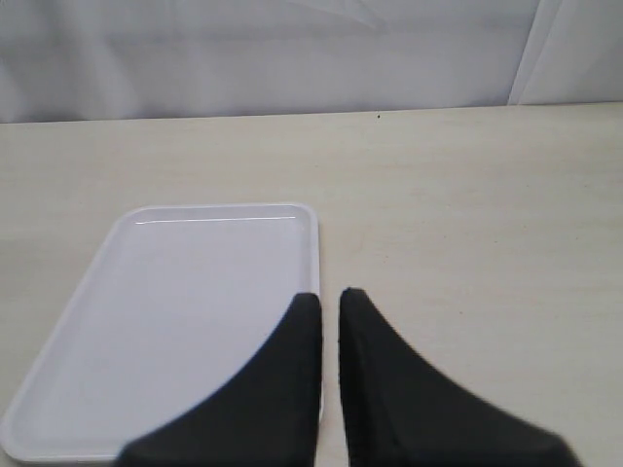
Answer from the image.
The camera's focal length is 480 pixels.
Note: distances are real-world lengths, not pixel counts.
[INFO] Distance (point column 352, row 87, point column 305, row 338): 63 cm
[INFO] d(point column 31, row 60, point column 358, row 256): 54 cm
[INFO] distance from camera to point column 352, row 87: 68 cm
